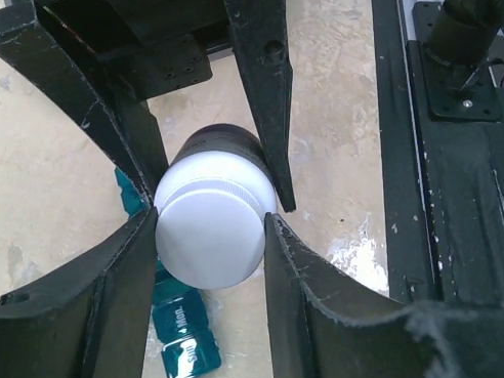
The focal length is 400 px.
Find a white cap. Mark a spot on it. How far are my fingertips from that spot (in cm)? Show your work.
Where the fingertips would meet: at (210, 224), depth ≈ 14.8 cm
White cap: at (213, 200), depth ≈ 13.4 cm
Forward = object depth - fingertip depth = 13.4 - 14.8 = -1.4 cm
Right of the fingertips ≈ 0.2 cm
Down from the fingertips ≈ -1.0 cm
Total distance = √(forward² + right² + down²) = √((-1.4)² + 0.2² + (-1.0)²) = 1.7 cm
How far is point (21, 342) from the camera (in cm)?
5.1
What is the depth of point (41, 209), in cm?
38.8
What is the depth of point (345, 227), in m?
0.359
